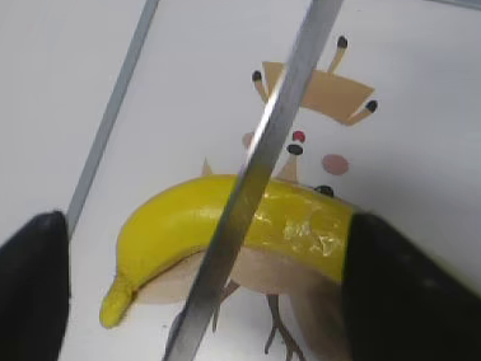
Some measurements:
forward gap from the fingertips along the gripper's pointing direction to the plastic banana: 0.142 m
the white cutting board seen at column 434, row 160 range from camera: 0.300 m
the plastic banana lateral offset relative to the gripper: right 0.045 m
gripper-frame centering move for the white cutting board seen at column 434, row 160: right 0.112 m, then down 0.062 m
